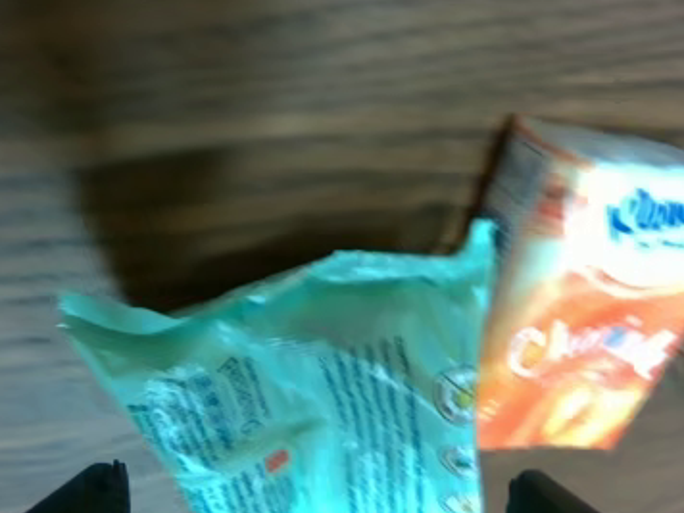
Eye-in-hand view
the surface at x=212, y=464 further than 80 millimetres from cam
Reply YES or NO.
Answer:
YES
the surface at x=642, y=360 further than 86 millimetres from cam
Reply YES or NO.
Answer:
YES
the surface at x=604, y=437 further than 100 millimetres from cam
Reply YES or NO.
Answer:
YES
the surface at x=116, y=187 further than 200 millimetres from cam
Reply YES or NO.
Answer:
NO
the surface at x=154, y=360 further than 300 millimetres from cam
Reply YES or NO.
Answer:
NO
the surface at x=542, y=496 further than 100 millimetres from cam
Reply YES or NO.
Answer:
NO
